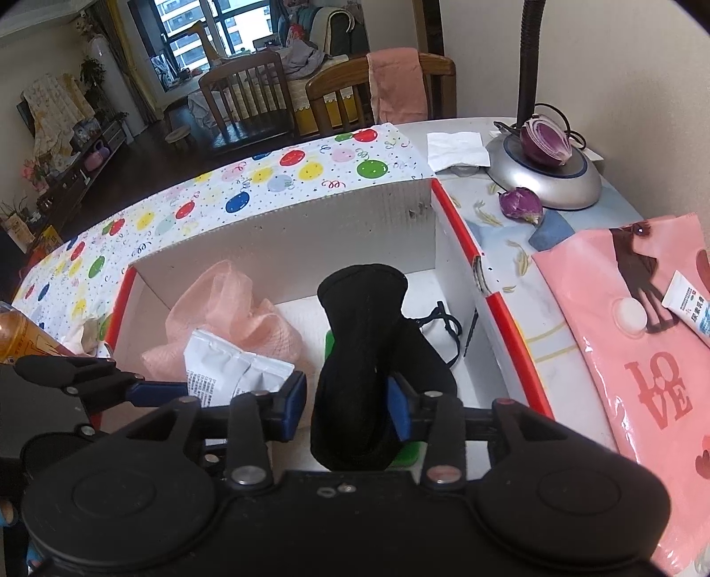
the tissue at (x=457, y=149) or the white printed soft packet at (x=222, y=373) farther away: The tissue.
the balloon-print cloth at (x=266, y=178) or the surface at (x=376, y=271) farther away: The balloon-print cloth at (x=266, y=178).
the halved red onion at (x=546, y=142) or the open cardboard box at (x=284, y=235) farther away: The halved red onion.
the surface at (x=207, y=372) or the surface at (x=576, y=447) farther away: The surface at (x=207, y=372).
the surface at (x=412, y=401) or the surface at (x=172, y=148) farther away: The surface at (x=172, y=148).
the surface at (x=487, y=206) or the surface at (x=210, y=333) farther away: The surface at (x=487, y=206).
